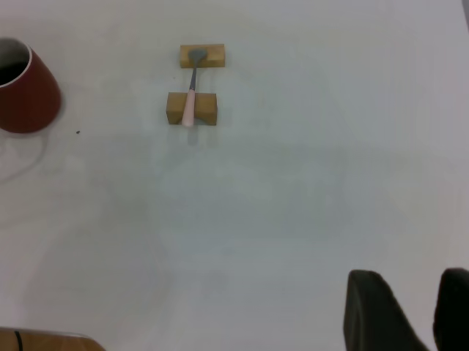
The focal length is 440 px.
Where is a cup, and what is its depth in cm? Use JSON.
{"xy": [26, 91], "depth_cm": 51.9}
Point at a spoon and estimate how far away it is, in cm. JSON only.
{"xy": [191, 91], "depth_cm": 55.3}
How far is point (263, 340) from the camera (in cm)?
44.2
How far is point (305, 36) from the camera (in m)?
0.64
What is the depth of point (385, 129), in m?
0.57
